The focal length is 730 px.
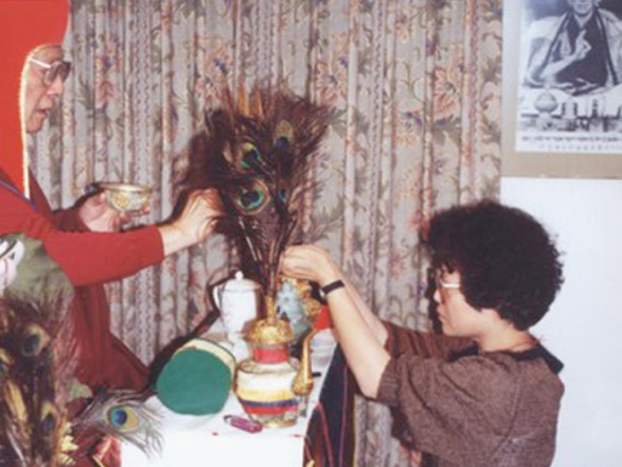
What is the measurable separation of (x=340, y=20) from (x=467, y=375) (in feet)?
4.96

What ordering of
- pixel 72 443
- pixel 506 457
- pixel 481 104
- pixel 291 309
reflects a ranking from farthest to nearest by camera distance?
1. pixel 481 104
2. pixel 291 309
3. pixel 506 457
4. pixel 72 443

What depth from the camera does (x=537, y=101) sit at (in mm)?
2593

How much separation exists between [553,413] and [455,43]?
1.44m

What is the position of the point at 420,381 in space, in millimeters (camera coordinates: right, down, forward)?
(215, 291, 1434)

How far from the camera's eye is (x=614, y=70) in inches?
100

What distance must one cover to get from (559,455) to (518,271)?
5.06 ft

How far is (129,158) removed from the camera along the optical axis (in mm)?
2679

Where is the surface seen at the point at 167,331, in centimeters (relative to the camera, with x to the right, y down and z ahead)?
(-54, 37, 275)

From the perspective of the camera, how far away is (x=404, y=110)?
2.55 m

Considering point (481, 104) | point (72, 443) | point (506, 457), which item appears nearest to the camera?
point (72, 443)

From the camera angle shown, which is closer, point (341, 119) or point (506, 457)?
point (506, 457)

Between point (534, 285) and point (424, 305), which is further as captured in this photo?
point (424, 305)

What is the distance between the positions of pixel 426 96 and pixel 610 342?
115 cm

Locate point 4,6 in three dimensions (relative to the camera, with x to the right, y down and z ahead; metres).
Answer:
(-0.45, -0.33, 1.07)

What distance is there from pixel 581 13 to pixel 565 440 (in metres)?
1.56

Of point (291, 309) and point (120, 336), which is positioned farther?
point (120, 336)

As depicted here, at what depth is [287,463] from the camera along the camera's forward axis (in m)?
1.21

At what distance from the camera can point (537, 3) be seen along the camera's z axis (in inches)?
99.8

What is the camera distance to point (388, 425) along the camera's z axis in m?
2.75

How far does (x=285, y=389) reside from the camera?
4.09ft

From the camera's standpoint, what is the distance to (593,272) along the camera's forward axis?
2.69 m

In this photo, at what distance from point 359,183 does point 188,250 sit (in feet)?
2.22
